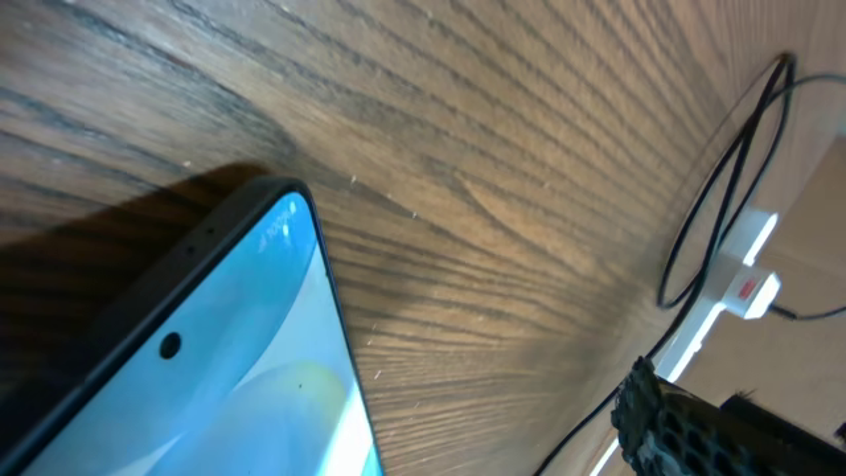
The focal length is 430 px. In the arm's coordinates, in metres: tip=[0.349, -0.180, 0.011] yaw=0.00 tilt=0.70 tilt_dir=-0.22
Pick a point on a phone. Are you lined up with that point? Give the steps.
Phone: at (218, 392)
Where the gripper would land, going straight down: (345, 311)
Offset right in the picture: about -0.036 m
Offset up in the picture: about 0.017 m (as if seen from straight overhead; perspective puts the point's pixel below the landing spot)
Picture right, in the arm's axes = (cos(yaw), sin(yaw)) = (cos(0.00), sin(0.00)) = (1.000, 0.000)
Picture up, in the arm's axes = (-sin(yaw), cos(yaw)) = (0.000, 1.000)
Move = offset right * picture right + offset up * picture up = -0.036 * (1.000, 0.000) + 0.017 * (0.000, 1.000) = (-0.036, 0.017) m
Target = tip + move = (0.349, -0.180) + (-0.036, 0.017) = (0.313, -0.163) m
Distance to move = sqrt((-0.036)^2 + 0.017^2) = 0.040 m
Lined up (within 0.02 m)? 0.040 >= 0.02, so no
